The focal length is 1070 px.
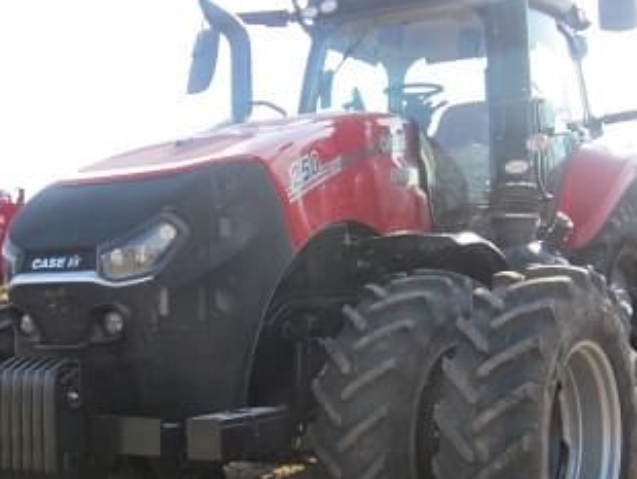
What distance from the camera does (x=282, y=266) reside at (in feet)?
12.9

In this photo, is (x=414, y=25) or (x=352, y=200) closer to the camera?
(x=352, y=200)

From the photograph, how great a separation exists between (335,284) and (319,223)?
1.42 feet

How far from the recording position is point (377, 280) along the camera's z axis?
4.54m

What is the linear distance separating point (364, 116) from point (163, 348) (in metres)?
1.39

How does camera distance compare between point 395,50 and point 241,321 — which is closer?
point 241,321

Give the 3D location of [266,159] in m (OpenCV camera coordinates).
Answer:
(-0.19, -0.29, 3.91)

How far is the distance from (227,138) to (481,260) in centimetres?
114

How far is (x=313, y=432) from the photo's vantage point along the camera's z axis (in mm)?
3544

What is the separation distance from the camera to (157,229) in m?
3.72

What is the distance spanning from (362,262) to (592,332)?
98 cm

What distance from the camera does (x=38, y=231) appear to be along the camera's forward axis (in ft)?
12.9

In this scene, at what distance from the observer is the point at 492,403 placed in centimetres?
346

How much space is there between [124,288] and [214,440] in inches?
24.3

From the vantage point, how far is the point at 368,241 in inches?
175

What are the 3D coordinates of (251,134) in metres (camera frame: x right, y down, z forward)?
(-0.27, -0.42, 4.31)

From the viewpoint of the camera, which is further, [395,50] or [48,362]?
[395,50]

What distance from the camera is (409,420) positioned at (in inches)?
141

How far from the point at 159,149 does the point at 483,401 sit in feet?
6.08

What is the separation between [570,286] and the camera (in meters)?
3.96

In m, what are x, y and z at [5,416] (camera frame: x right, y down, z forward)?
(-1.11, 0.62, 3.68)
